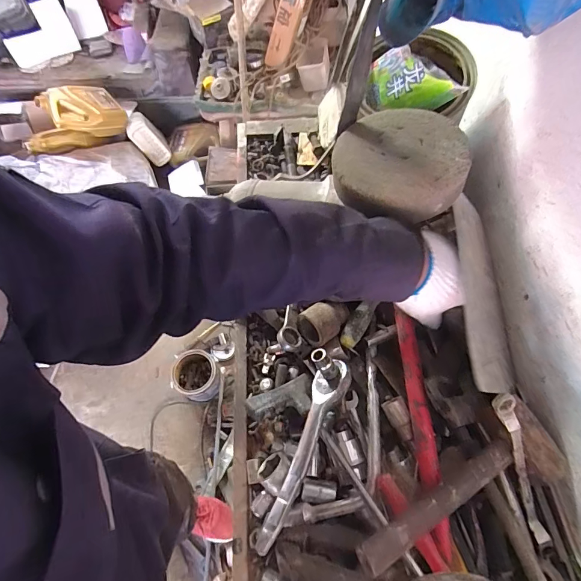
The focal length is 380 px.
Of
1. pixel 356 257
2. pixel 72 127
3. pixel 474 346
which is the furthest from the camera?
pixel 72 127

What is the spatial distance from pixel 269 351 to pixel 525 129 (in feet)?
1.359

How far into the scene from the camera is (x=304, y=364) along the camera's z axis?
0.518 meters

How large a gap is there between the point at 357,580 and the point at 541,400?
279 mm

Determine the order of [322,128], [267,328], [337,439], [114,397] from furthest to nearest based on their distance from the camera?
1. [114,397]
2. [322,128]
3. [267,328]
4. [337,439]

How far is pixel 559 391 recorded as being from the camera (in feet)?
1.326

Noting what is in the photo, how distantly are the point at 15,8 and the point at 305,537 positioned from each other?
2.378 metres

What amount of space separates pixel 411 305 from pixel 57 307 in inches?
12.71

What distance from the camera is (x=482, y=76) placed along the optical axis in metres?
0.547

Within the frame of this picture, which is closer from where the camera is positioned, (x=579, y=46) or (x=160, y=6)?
(x=579, y=46)

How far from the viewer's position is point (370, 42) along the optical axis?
35.7 centimetres

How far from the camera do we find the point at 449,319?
1.655 feet

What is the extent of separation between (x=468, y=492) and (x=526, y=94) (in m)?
0.443

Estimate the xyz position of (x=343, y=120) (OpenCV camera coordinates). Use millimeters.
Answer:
(62, -201, 450)

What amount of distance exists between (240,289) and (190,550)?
122.4cm

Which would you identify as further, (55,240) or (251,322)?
(251,322)

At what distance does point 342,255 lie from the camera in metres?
0.350

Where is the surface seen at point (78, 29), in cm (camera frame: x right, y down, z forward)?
(-105.5, -130.0, 189.5)

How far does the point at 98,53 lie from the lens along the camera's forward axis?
1.910 metres

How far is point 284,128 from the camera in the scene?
0.694m

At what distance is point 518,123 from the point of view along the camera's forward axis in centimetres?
46.2

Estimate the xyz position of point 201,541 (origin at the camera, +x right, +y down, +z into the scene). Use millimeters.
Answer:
(-282, 798, 1210)

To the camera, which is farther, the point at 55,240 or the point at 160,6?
the point at 160,6
